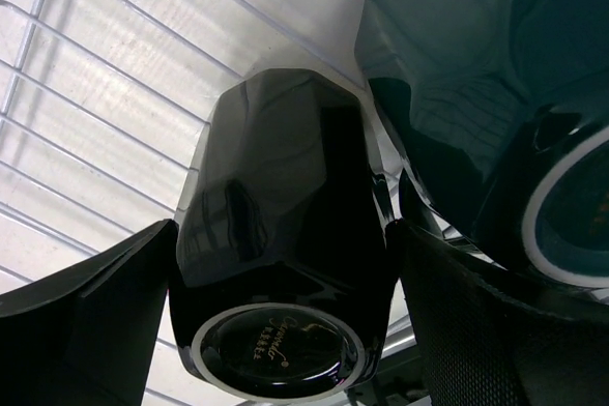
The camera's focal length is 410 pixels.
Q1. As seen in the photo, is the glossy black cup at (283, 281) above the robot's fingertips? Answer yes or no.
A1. No

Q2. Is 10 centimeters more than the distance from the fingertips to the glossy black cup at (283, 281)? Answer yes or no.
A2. Yes

